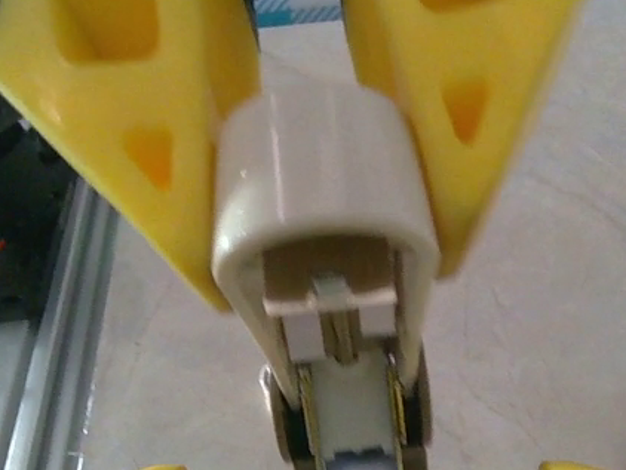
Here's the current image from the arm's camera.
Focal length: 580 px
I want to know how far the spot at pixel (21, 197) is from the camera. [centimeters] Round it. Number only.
41
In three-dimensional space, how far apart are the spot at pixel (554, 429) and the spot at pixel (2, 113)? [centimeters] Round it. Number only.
37
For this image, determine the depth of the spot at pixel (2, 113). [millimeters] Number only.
366
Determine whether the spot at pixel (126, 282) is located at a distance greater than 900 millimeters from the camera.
no
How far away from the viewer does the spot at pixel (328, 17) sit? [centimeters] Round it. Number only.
68
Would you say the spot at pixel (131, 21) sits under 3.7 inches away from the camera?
yes
